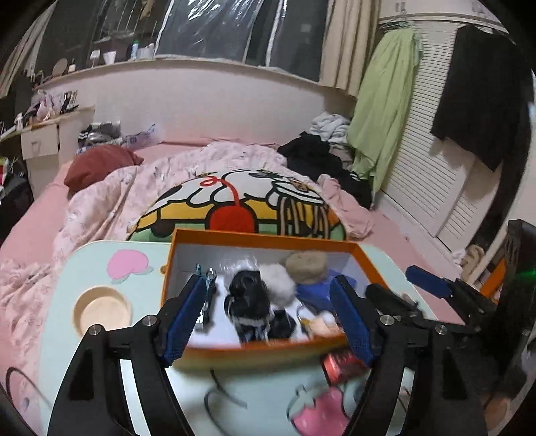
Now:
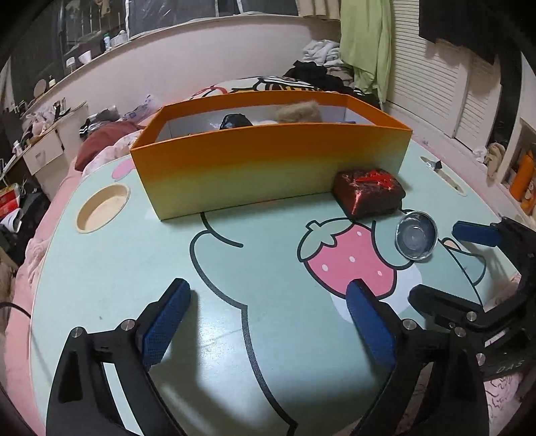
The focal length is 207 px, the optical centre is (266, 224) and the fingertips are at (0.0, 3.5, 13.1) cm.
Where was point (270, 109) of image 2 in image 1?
[283, 254]
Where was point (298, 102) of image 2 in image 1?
[310, 249]
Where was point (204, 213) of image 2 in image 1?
[214, 371]
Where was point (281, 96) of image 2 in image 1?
[297, 242]
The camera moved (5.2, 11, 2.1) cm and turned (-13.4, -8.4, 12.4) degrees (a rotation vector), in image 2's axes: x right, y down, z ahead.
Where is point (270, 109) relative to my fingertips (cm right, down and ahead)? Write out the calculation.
In image 1: (283, 254)
Lens distortion: too large to triangulate
Depth by eye ≈ 22.6 cm
Right of the camera ≈ 0.5 cm
Down from the camera ≈ -14.1 cm
Offset = (right, down, depth) − fingertips = (0.5, -14.1, 22.6) − (0.0, 3.5, 13.1) = (0.5, -17.6, 9.5) cm
Is that point where the fingertips would close? no
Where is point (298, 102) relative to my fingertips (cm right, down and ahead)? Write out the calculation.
In image 1: (310, 249)
Lens distortion: too large to triangulate
Depth by eye ≈ 22.7 cm
Right of the camera ≈ 4.0 cm
Down from the camera ≈ -15.5 cm
Offset = (right, down, depth) − fingertips = (4.0, -15.5, 22.7) − (0.0, 3.5, 13.1) = (4.0, -19.0, 9.6) cm
Is that point where the fingertips would close? no
